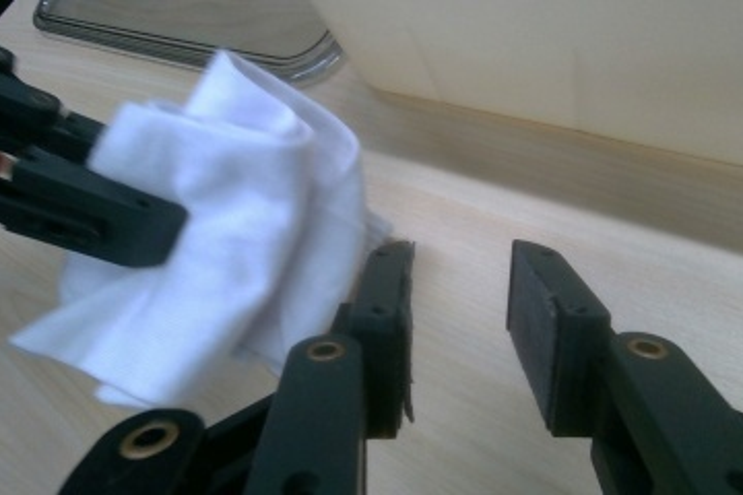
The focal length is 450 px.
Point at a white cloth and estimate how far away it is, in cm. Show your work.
Location: (246, 155)
Edge pixels: (110, 401), (299, 94)
Size in pixels = √((299 − 110)² + (401 − 94)²) = 361 px
Actual size ≈ 9.9 cm
Distance = focal length × actual size ÷ size in pixels = 450 × 9.9 ÷ 361 = 12.3 cm
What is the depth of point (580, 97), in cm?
14.9
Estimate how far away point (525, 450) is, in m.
0.138
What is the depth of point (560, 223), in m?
0.160
